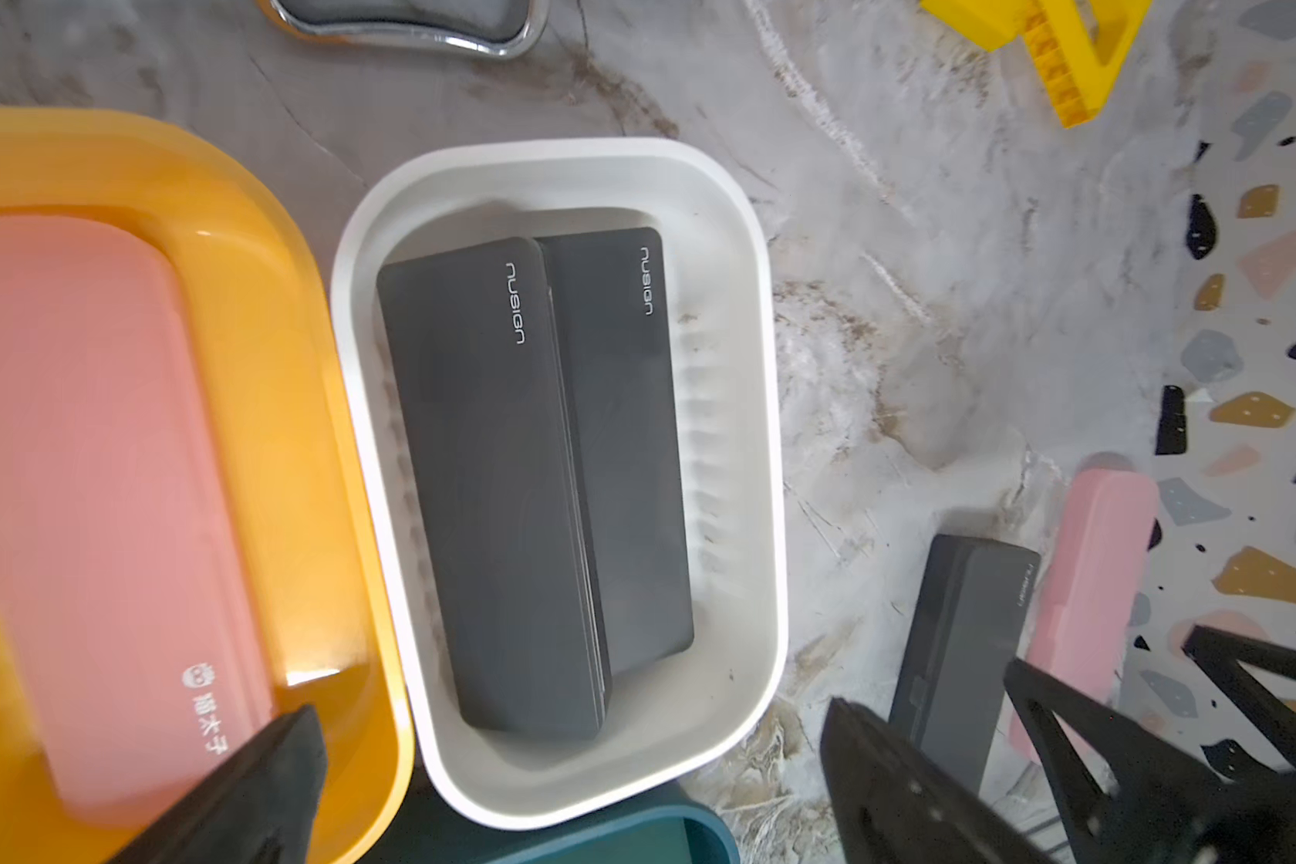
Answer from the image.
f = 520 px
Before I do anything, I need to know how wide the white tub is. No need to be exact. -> about 161 millimeters
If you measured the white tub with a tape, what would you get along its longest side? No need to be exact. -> about 247 millimeters
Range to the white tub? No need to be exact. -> about 186 millimeters
